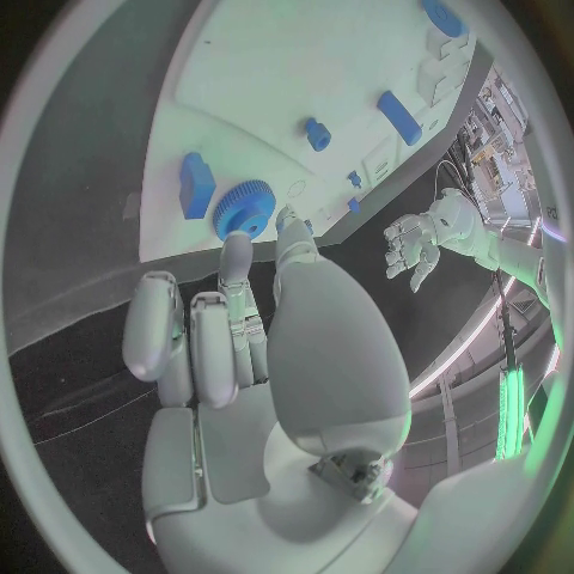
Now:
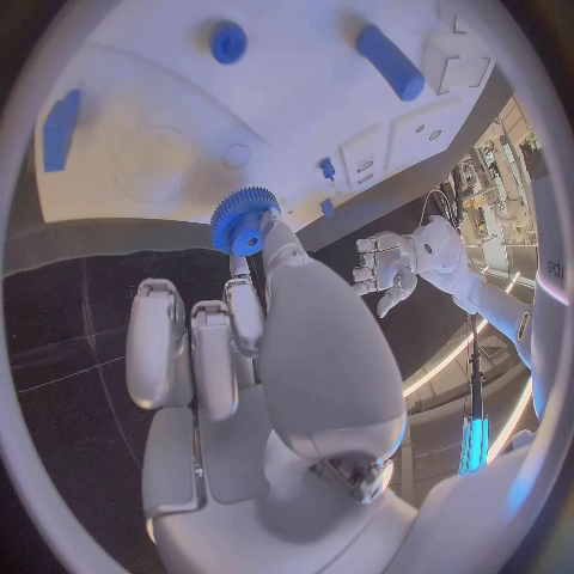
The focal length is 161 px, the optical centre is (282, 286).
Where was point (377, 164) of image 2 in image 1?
[390, 162]
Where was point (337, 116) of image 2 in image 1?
[361, 143]
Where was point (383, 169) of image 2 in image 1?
[395, 162]
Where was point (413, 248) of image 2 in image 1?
[431, 224]
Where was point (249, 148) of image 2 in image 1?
[304, 182]
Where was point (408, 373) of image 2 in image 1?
[444, 345]
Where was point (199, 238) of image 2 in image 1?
[257, 253]
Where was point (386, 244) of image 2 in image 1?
[408, 226]
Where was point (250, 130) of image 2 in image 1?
[306, 170]
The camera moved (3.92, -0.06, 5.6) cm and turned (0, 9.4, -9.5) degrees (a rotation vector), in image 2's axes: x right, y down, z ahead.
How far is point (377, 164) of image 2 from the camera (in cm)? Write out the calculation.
Match in image 1: (390, 162)
Lens distortion: too large to triangulate
Depth ≈ 18.0 cm
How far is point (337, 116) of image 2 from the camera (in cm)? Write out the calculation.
Match in image 1: (361, 143)
Lens distortion: too large to triangulate
Depth ≈ 10.3 cm
